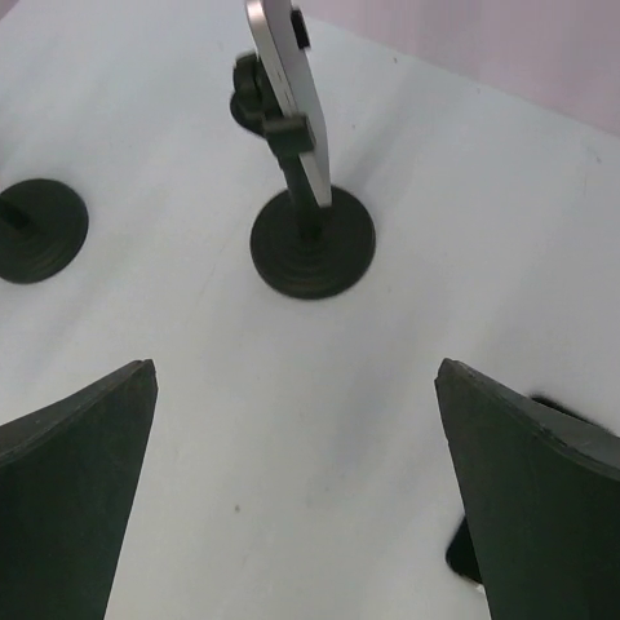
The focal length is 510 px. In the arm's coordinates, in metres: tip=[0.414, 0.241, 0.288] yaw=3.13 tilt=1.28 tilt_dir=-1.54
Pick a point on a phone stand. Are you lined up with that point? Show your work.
Phone stand: pixel (311, 251)
Going straight down, the gripper lands at: (345, 464)
Offset right in the image ≈ -0.022 m
Offset up in the image ≈ 0.176 m
Image right, in the arm's axes = (cos(yaw), sin(yaw)) = (cos(3.13), sin(3.13)) = (-1.000, 0.012)
Image up, in the arm's axes = (-sin(yaw), cos(yaw)) = (-0.012, -1.000)
Move = offset right × image right + offset up × image up = -0.022 × (-1.000, 0.012) + 0.176 × (-0.012, -1.000) = (0.020, -0.176) m
Target = tip + move = (0.414, 0.241) + (0.020, -0.176) = (0.434, 0.065) m
Length of the move = √(0.020² + (-0.176)²) = 0.177 m
Lined up (within 0.02 m)? 0.177 ≥ 0.02, so no
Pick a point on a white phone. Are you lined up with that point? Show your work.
White phone: pixel (283, 58)
Going straight down, the gripper lands at: (345, 464)
Offset right in the image ≈ -0.009 m
Offset up in the image ≈ 0.148 m
Image right, in the arm's axes = (cos(yaw), sin(yaw)) = (cos(3.13), sin(3.13)) = (-1.000, 0.012)
Image up, in the arm's axes = (-sin(yaw), cos(yaw)) = (-0.012, -1.000)
Move = offset right × image right + offset up × image up = -0.009 × (-1.000, 0.012) + 0.148 × (-0.012, -1.000) = (0.007, -0.148) m
Target = tip + move = (0.414, 0.241) + (0.007, -0.148) = (0.421, 0.093) m
Length of the move = √(0.007² + (-0.148)²) = 0.148 m
Lined up (within 0.02 m)? 0.148 ≥ 0.02, so no
